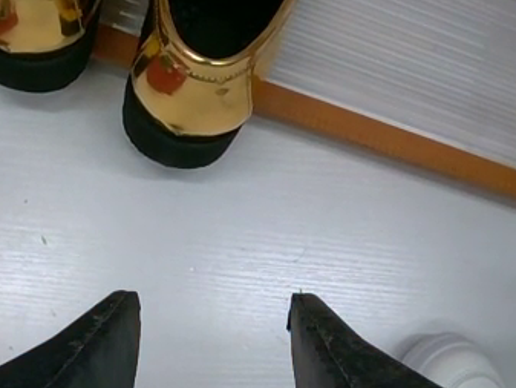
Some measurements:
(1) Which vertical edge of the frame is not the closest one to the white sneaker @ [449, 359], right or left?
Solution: left
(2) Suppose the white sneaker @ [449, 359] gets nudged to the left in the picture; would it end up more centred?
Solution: yes
